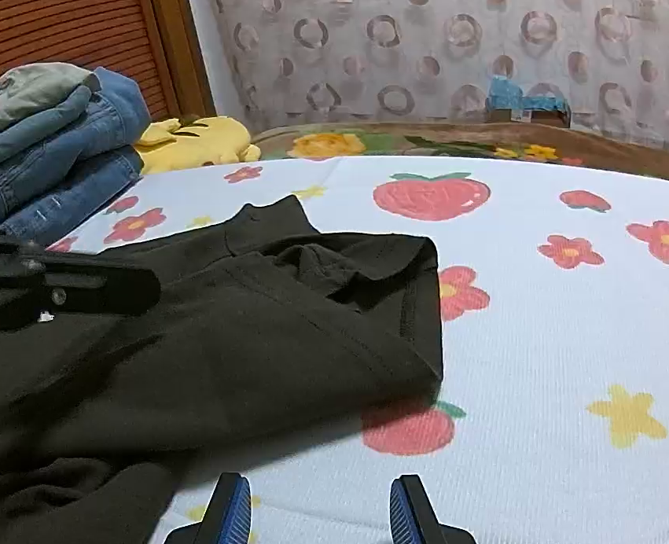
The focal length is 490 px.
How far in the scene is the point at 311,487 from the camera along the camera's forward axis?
0.462 ft

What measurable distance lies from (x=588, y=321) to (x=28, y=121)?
40.9cm

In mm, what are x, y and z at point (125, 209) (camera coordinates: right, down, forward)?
(-179, -60, 404)

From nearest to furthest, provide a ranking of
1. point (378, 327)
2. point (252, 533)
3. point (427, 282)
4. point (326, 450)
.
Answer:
1. point (252, 533)
2. point (326, 450)
3. point (378, 327)
4. point (427, 282)

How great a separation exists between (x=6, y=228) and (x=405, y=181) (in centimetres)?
31.7

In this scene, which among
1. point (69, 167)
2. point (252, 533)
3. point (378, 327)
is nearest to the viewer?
point (252, 533)

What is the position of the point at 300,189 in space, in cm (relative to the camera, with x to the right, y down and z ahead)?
(-2.5, -6.3, 37.4)

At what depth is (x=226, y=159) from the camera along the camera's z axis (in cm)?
113.9

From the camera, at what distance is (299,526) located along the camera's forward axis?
0.129 m

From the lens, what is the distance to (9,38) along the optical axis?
2.450 ft

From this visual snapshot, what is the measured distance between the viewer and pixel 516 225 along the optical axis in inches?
11.50

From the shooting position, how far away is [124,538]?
12.3cm

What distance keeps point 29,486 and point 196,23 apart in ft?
7.294

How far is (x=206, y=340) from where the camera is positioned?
17.3cm

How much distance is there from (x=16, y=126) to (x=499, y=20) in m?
1.810

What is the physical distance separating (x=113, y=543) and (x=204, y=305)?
97 mm

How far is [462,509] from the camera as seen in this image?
128 millimetres

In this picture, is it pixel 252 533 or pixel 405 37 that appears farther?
pixel 405 37

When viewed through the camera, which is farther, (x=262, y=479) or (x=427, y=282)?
(x=427, y=282)

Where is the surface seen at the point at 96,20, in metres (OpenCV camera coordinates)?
(-0.533, -0.621, 0.966)

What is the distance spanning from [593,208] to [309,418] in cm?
25.9

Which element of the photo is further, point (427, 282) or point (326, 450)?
point (427, 282)

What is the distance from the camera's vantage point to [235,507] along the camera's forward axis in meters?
0.099
